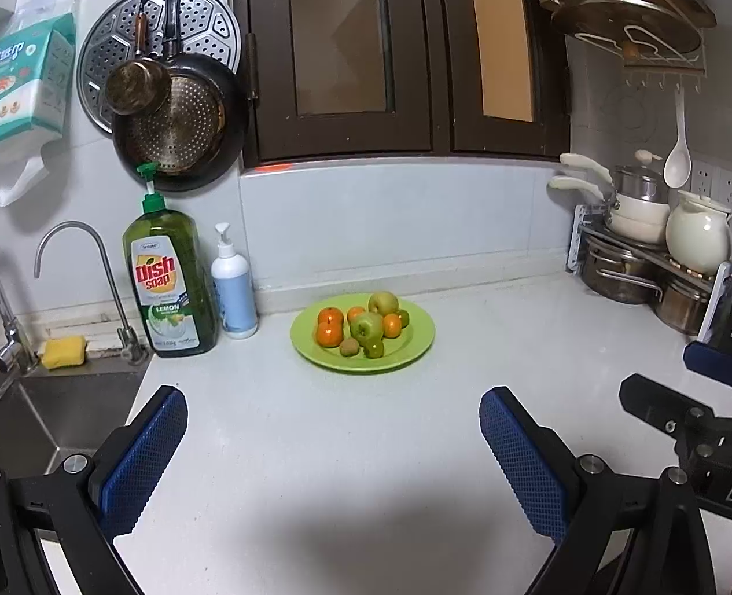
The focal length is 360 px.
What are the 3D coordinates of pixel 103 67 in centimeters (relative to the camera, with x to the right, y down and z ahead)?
(-42.0, -37.9, 36.8)

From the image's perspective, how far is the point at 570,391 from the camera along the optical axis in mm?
414

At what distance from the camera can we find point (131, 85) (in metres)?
0.335

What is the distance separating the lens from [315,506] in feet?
0.951

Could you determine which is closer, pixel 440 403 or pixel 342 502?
pixel 342 502

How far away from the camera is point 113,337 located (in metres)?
0.540

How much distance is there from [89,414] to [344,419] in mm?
424

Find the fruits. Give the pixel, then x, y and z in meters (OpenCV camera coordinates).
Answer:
(363, 325), at (-0.004, 0.040, 0.506)

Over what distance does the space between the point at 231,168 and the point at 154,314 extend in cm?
26.3

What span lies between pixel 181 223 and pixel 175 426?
0.425 meters

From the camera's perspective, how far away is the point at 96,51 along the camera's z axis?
350 millimetres

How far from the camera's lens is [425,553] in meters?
0.243

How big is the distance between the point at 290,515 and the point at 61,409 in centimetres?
50.4

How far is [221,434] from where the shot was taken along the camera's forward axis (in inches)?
14.39

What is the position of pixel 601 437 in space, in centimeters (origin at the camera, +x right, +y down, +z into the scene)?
(28.6, 16.7, 33.4)

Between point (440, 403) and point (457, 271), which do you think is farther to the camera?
point (457, 271)

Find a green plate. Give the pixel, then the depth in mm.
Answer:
[419,344], 509 mm

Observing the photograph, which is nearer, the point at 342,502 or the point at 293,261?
the point at 342,502

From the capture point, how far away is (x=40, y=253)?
33.1cm
